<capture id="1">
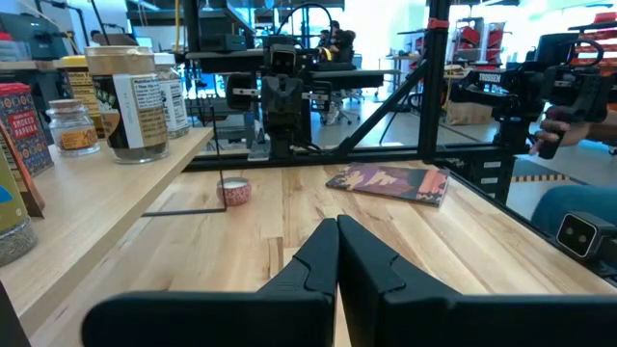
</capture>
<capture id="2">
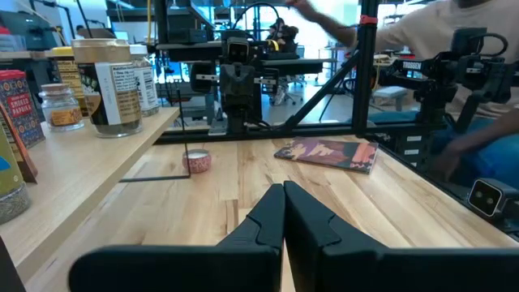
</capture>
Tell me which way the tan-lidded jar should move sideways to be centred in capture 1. right
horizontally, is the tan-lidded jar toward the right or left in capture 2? left
